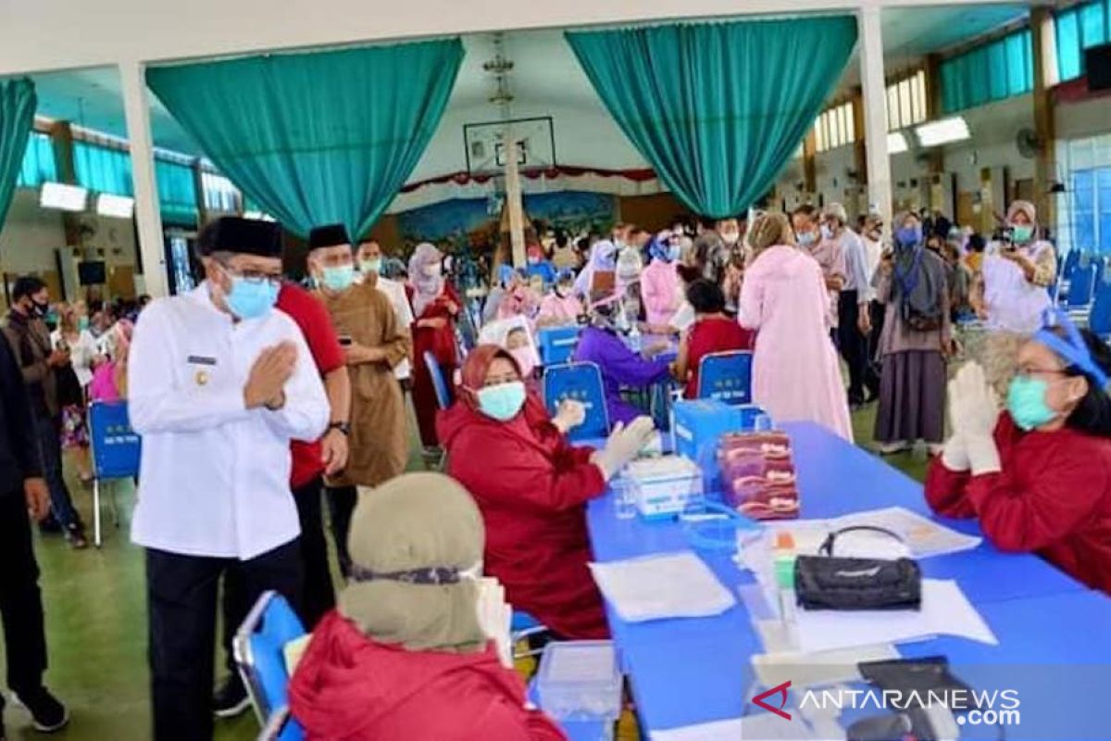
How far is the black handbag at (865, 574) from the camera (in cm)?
172.7
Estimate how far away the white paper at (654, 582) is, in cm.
200.8
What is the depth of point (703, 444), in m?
2.713
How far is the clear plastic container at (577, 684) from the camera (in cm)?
206.1
